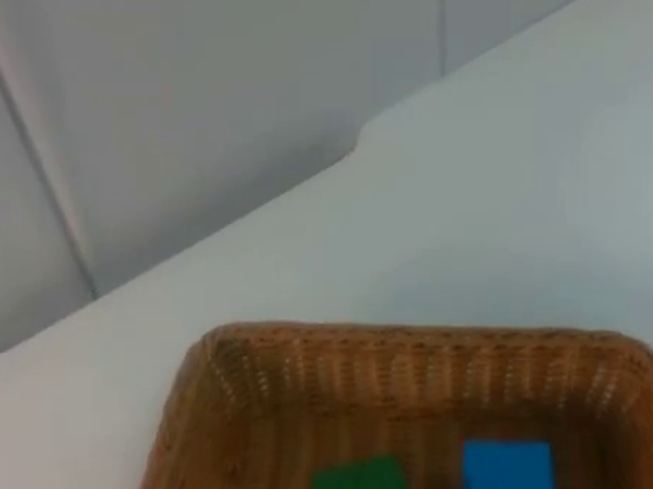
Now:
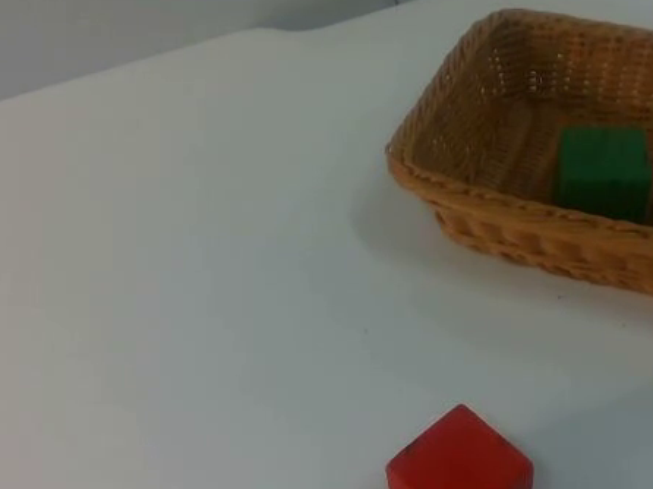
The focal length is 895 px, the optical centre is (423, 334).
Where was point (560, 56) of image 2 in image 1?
[288, 360]
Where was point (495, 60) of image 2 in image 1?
[220, 383]
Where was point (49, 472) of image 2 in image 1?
out of view
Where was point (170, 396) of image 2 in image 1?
out of view
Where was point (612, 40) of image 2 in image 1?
[338, 341]
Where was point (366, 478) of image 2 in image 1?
out of view
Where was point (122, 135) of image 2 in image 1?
out of view
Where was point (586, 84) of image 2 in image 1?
[322, 383]
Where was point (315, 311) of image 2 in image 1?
out of view
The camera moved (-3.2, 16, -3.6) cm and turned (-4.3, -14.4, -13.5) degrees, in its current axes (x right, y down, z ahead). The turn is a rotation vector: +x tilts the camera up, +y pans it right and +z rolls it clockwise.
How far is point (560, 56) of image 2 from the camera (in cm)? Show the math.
In image 1: (288, 360)
Lens distortion: small
Without the rotation = (288, 360) rotated by (4.3, 14.4, 13.5) degrees = (518, 287)
Shift in y = 287 - 56 = 231 px
Pixels from centre = 287 - 334 = -47 px
Depth = (focal length × move down - pixels from centre × move ahead) / shift = (895 × 16 - (-47) × (-3.6)) / 231 = (14320 - 169.2) / 231 = 14150.8 / 231 = 61.3 cm
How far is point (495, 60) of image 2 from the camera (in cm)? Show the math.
In image 1: (220, 383)
Lens distortion: small
Without the rotation = (220, 383) rotated by (4.3, 14.4, 13.5) degrees = (449, 294)
Shift in y = 294 - 60 = 234 px
Pixels from centre = 294 - 334 = -40 px
Depth = (focal length × move down - pixels from centre × move ahead) / shift = (895 × 16 - (-40) × (-3.6)) / 234 = (14320 - 144) / 234 = 14176 / 234 = 60.6 cm
